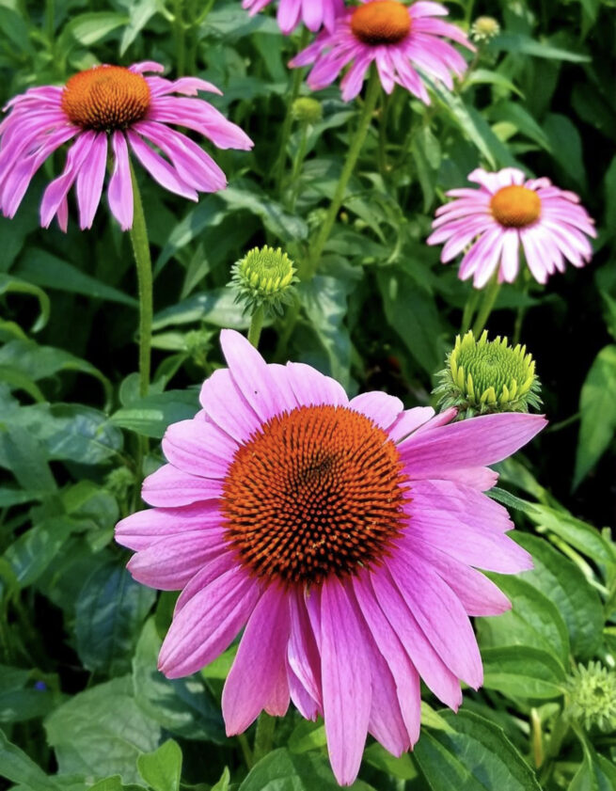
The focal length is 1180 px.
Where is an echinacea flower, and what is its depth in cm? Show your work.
Position in the image: (326, 548)
Endpoints: (198, 413), (458, 703)
Apparent size = √((458 − 198)² + (703 − 413)²) = 389 px
Physical size ≈ 7.3 cm
Distance = focal length × physical size / apparent size = 1180 × 7.3 / 389 = 22.1 cm
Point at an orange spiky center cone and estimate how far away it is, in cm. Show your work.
Position in the image: (313, 496)
Endpoints: (236, 552), (392, 441)
Apparent size = √((392 − 236)² + (552 − 441)²) = 191 px
Physical size ≈ 3.6 cm
Distance = focal length × physical size / apparent size = 1180 × 3.6 / 191 = 22.2 cm
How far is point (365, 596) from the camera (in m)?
0.222
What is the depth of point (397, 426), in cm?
24.7
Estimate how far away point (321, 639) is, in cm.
21.5
